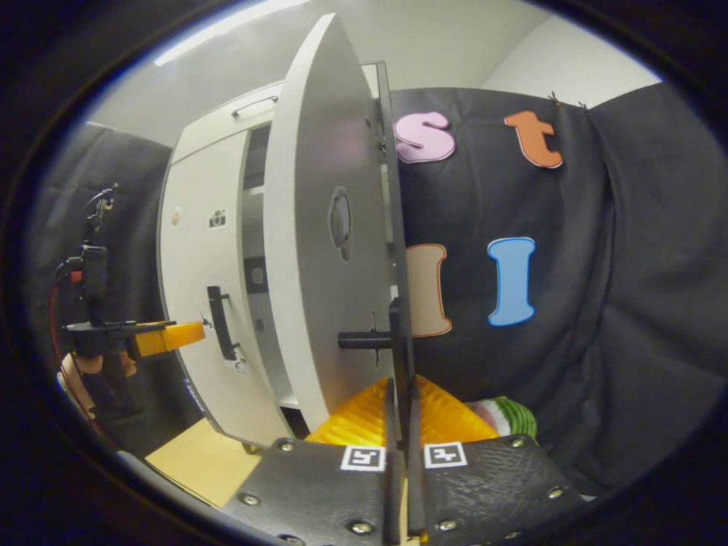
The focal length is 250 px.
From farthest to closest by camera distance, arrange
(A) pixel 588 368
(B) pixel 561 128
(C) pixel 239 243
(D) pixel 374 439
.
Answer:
(A) pixel 588 368 > (B) pixel 561 128 > (C) pixel 239 243 > (D) pixel 374 439

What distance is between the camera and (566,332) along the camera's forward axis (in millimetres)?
574

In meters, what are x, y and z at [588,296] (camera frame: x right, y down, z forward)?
(0.713, 0.083, 0.528)

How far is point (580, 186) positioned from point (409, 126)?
595 mm

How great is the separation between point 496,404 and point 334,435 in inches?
27.28

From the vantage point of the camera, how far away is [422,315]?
0.69 meters

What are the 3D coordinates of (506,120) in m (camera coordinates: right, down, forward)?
(0.441, -0.578, 0.545)

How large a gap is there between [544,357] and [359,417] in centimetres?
83.8

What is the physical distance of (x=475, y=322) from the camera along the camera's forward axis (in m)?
0.66

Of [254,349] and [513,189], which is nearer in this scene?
[254,349]

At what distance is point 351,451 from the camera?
6.1 cm

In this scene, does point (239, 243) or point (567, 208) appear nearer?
point (239, 243)

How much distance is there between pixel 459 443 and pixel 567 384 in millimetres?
1004

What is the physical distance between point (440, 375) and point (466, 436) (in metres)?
0.75

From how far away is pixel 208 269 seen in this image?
37.6 centimetres

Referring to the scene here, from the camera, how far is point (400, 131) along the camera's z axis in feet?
2.12

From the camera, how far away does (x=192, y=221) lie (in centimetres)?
38.1

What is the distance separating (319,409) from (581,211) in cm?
84.3

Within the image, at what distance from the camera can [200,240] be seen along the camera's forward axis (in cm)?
37.7

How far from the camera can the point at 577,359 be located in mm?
572

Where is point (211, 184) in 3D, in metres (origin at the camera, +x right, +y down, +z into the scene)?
(-0.297, -0.189, 0.371)

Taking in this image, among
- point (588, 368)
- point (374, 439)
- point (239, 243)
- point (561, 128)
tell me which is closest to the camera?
point (374, 439)

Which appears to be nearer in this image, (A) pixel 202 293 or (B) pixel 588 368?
(A) pixel 202 293
